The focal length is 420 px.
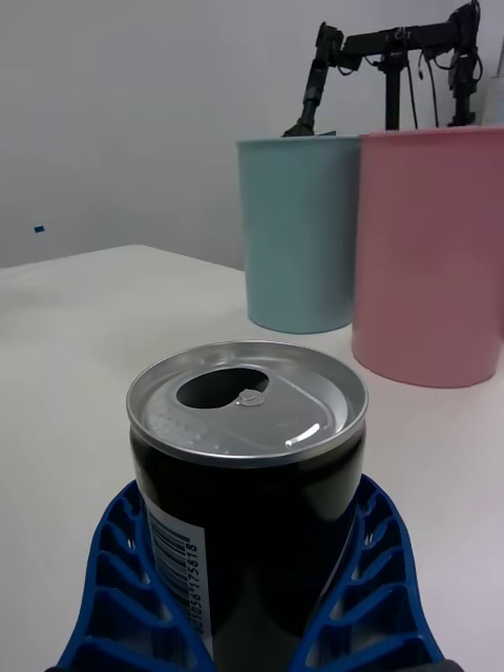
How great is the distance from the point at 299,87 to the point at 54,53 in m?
1.164

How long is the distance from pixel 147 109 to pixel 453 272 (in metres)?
1.500

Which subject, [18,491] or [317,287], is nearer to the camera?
[18,491]

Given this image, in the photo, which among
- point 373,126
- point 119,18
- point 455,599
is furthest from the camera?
point 373,126

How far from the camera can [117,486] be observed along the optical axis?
288 millimetres

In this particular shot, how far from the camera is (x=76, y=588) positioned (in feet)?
0.718

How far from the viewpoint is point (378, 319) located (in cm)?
39.7

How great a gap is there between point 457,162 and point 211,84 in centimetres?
164.5

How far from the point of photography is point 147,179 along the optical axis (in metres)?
1.574

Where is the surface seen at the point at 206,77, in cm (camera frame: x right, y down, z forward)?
(-16.5, -104.3, 162.4)

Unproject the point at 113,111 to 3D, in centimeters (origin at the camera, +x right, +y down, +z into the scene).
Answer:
(-46.5, -79.1, 141.9)

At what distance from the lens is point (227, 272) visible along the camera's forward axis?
784mm

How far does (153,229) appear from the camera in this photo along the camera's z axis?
165.6cm

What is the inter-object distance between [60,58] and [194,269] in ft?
3.230

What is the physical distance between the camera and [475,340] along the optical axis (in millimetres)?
367

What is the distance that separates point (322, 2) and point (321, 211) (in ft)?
6.882

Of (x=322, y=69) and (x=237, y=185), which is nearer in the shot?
(x=322, y=69)

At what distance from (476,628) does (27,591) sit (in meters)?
0.228

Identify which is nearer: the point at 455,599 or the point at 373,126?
the point at 455,599

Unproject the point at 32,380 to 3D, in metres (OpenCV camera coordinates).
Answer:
(-0.226, 0.043, 0.429)

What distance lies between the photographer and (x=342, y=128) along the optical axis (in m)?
2.181

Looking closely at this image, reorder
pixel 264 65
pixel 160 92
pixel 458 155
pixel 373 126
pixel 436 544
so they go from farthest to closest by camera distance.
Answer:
pixel 373 126
pixel 264 65
pixel 160 92
pixel 458 155
pixel 436 544

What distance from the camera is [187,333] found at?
526 millimetres
